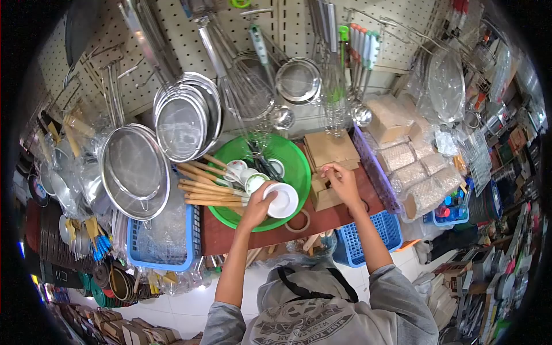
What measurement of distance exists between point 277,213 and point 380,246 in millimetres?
290

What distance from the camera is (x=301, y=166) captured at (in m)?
0.585

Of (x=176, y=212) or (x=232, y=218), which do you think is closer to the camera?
(x=232, y=218)

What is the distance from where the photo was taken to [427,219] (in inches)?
29.80

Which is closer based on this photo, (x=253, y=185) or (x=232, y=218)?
(x=232, y=218)

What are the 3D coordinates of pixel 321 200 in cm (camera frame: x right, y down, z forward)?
(12.4, 8.6, 56.0)

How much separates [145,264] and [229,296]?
0.333 meters

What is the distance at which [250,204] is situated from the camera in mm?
416

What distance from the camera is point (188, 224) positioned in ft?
1.578

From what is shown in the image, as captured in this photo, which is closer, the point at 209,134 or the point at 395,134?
the point at 209,134

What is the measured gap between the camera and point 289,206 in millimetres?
448

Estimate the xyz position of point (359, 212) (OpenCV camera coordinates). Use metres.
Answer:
(0.197, 0.099, 0.421)

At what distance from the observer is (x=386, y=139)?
1.738 feet

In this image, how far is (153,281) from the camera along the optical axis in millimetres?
690

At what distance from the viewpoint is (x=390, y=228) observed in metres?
0.995

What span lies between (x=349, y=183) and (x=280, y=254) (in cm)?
71.3

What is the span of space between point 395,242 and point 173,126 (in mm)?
1288

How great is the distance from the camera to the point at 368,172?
0.693m

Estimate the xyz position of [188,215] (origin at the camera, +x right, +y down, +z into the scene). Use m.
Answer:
(-0.303, 0.132, 0.499)

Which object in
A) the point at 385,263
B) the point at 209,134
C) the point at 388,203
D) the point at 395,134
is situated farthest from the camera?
the point at 388,203

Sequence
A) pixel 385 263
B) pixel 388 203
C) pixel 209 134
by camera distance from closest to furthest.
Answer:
pixel 209 134
pixel 385 263
pixel 388 203

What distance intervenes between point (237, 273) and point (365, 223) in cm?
34.0

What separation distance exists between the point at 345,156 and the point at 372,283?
0.498m
